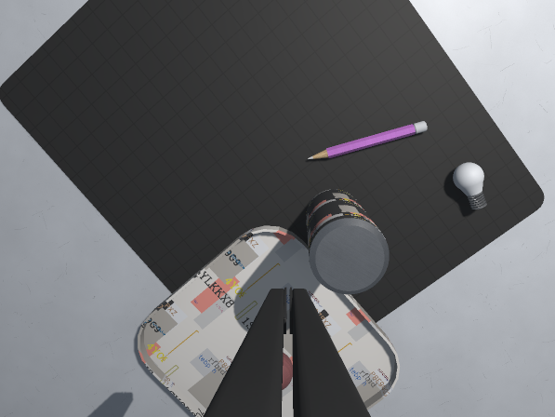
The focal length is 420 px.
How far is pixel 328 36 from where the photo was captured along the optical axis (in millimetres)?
372

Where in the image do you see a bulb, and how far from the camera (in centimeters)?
(470,183), 36.6 centimeters

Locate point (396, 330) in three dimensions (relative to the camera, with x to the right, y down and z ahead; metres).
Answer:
(0.122, 0.125, 0.424)

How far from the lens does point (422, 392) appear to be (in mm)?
436

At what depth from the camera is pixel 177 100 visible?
0.390m

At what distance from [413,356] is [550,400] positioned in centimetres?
15.3

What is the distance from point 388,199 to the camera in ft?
1.305

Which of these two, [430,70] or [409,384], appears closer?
[430,70]

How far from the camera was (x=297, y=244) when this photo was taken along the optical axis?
40.8 centimetres

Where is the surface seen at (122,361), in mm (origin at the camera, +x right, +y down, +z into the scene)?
(-166, 163, 447)

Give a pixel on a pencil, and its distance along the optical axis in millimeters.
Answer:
[372, 141], 379 millimeters

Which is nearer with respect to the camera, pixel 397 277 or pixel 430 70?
pixel 430 70

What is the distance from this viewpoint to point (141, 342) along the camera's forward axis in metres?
0.430

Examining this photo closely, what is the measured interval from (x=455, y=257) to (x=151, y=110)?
1.060 feet

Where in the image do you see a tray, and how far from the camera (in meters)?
(227,308), 0.425 meters

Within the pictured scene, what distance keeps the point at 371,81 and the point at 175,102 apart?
181 mm

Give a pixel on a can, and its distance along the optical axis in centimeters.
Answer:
[344,244], 27.1 centimeters

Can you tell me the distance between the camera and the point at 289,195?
1.319 feet

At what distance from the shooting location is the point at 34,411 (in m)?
0.464

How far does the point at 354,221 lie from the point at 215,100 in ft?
0.633
